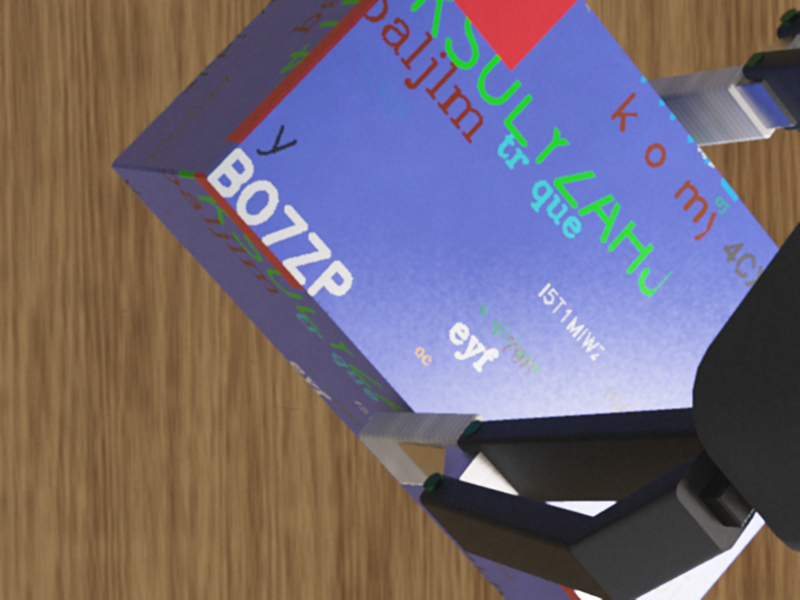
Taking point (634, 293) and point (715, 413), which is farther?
point (634, 293)

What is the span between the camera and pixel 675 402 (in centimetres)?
58.3

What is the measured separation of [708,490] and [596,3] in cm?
140.6

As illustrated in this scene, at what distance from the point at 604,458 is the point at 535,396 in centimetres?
7.6

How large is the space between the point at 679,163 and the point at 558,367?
0.056m

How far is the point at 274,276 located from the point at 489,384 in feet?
0.181

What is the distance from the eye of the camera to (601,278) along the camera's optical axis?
0.570 metres

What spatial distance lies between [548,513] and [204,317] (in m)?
1.383

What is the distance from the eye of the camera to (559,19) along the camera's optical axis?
1.835 feet

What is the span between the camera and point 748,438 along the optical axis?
1.435ft

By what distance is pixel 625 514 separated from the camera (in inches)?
18.08

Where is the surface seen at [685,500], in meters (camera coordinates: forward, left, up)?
(0.456, -0.052, -0.037)

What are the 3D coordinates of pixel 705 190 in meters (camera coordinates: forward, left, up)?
(0.581, -0.072, 0.026)

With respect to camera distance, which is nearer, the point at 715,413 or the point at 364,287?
the point at 715,413

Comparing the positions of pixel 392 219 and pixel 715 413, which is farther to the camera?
pixel 392 219

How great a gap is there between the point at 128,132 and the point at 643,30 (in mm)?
390

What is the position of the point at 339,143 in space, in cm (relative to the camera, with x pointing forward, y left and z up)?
(53.8, 1.3, 3.4)

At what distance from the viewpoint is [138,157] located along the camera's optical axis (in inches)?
22.29

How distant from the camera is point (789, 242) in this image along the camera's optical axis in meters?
0.460

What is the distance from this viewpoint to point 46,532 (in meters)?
1.858

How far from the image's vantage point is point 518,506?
0.487 meters
